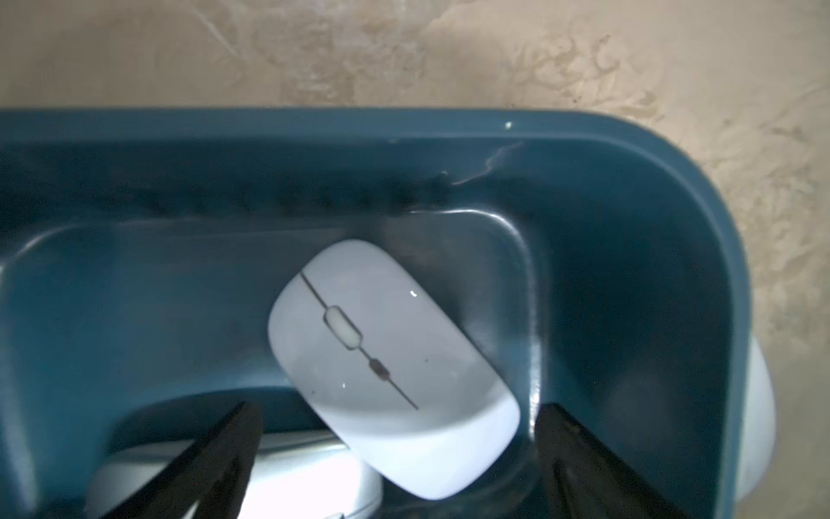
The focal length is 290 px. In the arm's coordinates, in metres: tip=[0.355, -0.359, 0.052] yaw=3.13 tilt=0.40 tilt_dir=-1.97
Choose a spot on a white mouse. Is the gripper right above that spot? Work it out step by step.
White mouse: pixel (378, 361)
Spot straight below the gripper: (399, 405)
Error right in the image ≈ -0.006 m
Error up in the image ≈ 0.013 m
Image right, in the arm's axes = (cos(yaw), sin(yaw)) = (cos(3.13), sin(3.13)) = (-1.000, 0.012)
Image up, in the arm's axes = (-sin(yaw), cos(yaw)) = (-0.012, -1.000)
Move = error right × image right + error up × image up = -0.006 × (-1.000, 0.012) + 0.013 × (-0.012, -1.000) = (0.006, -0.013) m
Target = tip + move = (0.355, -0.359) + (0.006, -0.013) = (0.361, -0.372) m
Length of the move = √(0.006² + (-0.013)²) = 0.014 m
Lined up (within 0.02 m)? 0.014 < 0.02, so yes
